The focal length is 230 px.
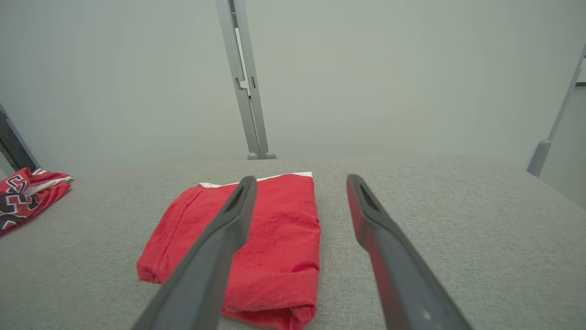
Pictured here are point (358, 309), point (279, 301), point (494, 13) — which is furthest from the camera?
point (494, 13)

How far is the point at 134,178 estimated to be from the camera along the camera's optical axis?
0.457 meters

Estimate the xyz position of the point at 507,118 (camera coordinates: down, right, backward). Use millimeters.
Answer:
(-146, 680, -690)

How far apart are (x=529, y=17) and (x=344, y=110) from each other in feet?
1.787

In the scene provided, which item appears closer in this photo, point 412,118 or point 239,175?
point 239,175

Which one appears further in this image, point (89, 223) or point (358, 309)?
point (89, 223)

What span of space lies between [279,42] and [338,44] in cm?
16.8

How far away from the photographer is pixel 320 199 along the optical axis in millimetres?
330

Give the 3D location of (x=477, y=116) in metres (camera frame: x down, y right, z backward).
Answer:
(-0.151, 0.585, -0.697)

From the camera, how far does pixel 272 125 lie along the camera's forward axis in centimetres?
77.8

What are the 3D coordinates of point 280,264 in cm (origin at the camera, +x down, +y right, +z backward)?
(9.0, -1.0, -20.2)

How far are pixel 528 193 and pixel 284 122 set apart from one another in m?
0.614

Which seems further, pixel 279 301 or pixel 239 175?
pixel 239 175

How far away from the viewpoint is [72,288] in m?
0.237

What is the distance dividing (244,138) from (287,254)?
64.5 cm

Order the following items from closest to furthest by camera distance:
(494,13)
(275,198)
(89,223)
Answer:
(275,198) → (89,223) → (494,13)

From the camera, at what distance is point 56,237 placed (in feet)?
1.020

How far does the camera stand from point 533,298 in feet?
0.610

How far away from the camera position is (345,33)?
0.626 m

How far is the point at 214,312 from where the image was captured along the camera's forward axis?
6.3 centimetres

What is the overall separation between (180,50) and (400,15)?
2.116ft

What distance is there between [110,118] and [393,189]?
0.978m

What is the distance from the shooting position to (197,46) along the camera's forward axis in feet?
2.230
